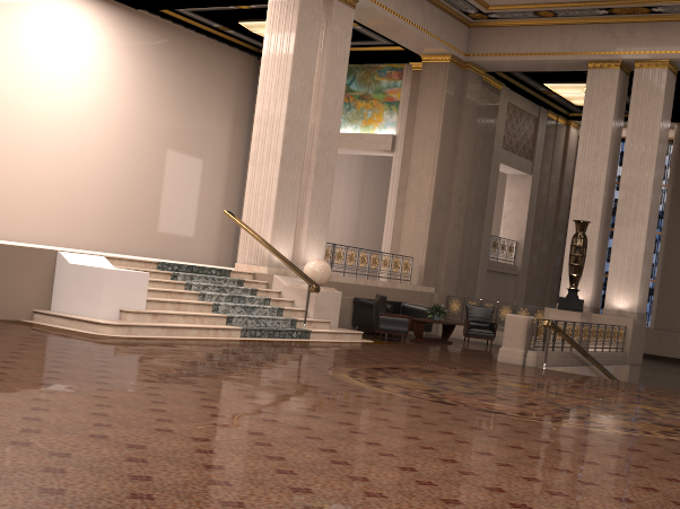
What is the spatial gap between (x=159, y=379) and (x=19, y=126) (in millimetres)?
12773

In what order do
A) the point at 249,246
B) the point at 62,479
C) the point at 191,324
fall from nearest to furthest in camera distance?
the point at 62,479, the point at 191,324, the point at 249,246

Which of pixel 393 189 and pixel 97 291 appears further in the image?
pixel 393 189

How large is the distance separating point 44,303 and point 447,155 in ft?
38.9

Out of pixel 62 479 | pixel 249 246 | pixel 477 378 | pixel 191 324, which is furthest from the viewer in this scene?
pixel 249 246

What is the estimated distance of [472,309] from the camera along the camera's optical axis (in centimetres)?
2126

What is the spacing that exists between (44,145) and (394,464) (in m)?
16.2

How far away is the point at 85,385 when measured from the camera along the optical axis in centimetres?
774

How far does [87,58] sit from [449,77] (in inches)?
310

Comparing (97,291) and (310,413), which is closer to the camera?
(310,413)

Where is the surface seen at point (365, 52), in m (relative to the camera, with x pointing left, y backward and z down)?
(-0.61, -23.72, -4.76)

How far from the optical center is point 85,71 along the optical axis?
21199 millimetres

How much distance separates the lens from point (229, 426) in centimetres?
661

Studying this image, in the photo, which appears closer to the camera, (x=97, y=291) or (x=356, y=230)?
(x=97, y=291)

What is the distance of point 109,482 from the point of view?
4608mm

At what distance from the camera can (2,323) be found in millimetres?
12350

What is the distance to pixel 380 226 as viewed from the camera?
31571mm

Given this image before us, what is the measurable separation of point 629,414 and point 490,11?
13414 mm

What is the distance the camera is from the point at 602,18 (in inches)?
835

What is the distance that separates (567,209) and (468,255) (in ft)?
20.3

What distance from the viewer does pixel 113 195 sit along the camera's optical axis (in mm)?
22131

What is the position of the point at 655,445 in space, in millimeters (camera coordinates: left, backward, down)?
(-2644, -8195, 1598)

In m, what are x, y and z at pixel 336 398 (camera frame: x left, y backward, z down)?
(0.03, -8.76, 1.28)
